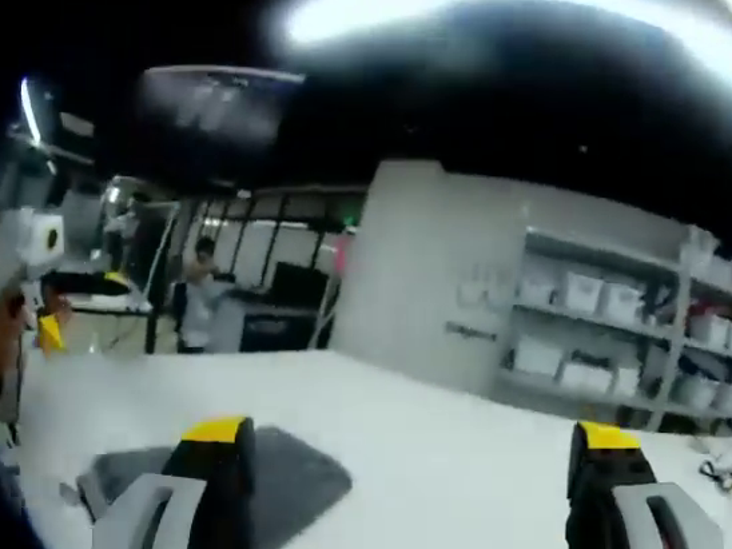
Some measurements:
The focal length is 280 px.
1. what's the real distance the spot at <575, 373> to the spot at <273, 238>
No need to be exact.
4.6 m
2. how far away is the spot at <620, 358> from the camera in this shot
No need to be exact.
1.7 m
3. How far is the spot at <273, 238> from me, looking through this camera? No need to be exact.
4.7 m
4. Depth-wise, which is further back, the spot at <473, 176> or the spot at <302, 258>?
the spot at <302, 258>
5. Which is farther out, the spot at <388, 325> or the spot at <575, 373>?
the spot at <388, 325>
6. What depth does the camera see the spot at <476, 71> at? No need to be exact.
1.7 m
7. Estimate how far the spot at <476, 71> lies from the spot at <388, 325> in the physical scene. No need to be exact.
2.5 m
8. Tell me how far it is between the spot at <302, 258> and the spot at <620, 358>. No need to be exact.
4.3 m
